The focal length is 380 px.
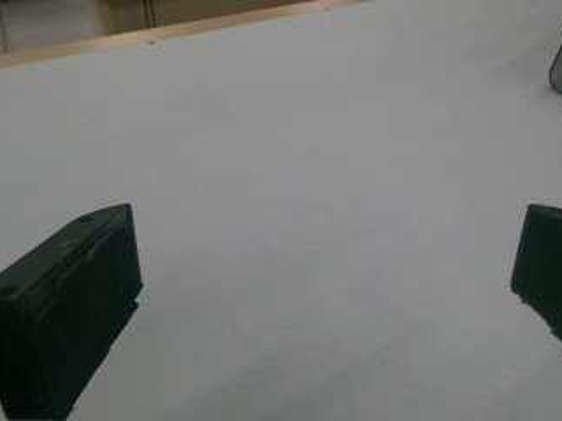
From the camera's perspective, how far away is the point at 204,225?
181 millimetres

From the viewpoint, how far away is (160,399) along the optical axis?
0.123 meters

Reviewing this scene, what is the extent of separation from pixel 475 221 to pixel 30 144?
25.5 centimetres

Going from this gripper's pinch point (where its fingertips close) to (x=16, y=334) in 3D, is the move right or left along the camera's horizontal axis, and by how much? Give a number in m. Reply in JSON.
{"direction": "left", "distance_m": 0.050}

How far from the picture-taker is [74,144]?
9.13 inches

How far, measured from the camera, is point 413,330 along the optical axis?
5.55 inches

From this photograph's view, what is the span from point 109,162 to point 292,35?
0.237m

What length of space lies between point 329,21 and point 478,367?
37.5 cm

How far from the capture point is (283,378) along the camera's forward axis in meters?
0.128

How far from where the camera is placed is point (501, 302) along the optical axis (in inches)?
5.90

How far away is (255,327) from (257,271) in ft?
0.087

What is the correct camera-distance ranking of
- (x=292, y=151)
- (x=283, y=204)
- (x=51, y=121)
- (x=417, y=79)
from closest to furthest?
(x=283, y=204) → (x=292, y=151) → (x=51, y=121) → (x=417, y=79)

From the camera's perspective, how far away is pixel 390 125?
24.9cm

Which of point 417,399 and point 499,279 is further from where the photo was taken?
point 499,279

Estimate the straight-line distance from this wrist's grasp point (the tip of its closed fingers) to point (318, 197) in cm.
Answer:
8.6

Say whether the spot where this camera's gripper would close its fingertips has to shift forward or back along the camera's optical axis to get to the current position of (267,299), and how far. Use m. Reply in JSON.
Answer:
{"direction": "forward", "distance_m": 0.040}

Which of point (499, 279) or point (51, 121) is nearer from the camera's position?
point (499, 279)

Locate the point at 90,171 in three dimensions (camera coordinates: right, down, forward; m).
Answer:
(-0.106, -0.022, 0.212)

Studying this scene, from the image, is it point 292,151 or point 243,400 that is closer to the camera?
point 243,400

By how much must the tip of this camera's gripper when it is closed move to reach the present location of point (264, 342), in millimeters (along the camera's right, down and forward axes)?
(-17, 46, 26)

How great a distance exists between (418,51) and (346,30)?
0.265ft

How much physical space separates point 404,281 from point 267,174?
9.3 cm

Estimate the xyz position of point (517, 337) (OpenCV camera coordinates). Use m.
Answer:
(0.087, 0.047, 0.139)

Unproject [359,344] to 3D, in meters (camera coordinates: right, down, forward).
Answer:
(0.028, 0.048, 0.137)

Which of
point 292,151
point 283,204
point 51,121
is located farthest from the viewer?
point 51,121

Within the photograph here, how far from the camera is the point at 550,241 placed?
78 mm

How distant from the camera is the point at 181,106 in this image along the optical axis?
26.8 cm
